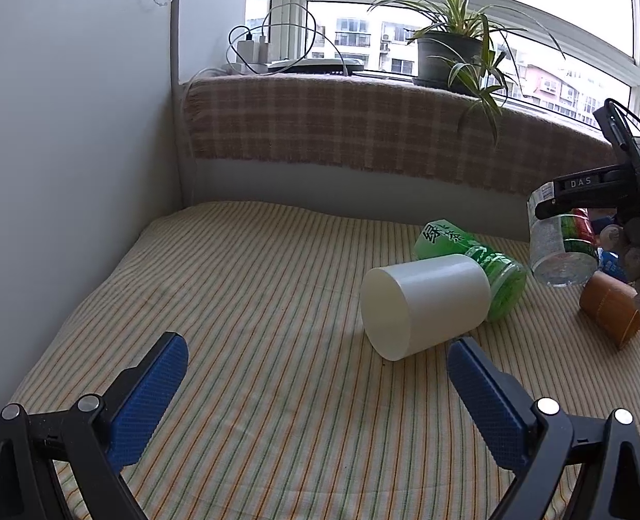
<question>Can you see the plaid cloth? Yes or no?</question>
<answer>yes</answer>
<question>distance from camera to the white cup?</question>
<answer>203 millimeters</answer>
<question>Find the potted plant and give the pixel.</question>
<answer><448, 56></answer>
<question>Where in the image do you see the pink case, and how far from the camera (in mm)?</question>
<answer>I can't see the pink case here.</answer>
